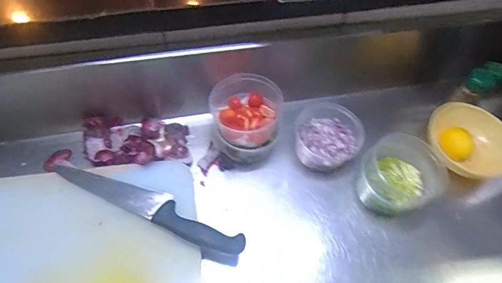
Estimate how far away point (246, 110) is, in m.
0.557
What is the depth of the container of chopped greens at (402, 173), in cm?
60.3
